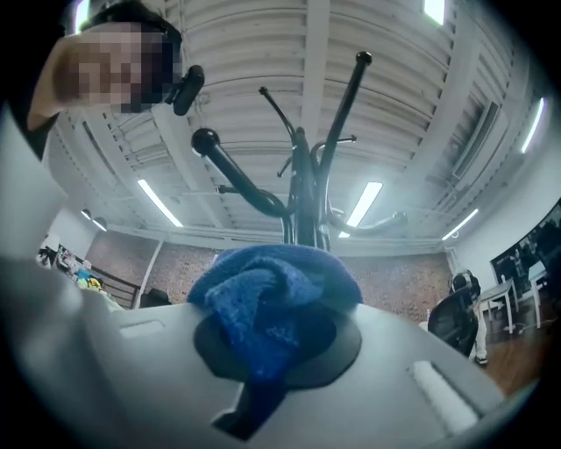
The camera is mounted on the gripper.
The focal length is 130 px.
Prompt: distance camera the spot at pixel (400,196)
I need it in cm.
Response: Roughly 184.5 cm from the viewpoint.

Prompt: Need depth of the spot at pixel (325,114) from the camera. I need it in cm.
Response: Estimated at 123.7 cm.

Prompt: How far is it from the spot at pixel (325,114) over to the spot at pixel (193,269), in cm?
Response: Best guess: 372.4 cm.

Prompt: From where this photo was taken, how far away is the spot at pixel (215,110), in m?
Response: Maybe 1.215 m.

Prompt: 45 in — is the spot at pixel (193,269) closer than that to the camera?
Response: No.

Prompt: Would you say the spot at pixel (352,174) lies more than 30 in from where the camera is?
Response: Yes.

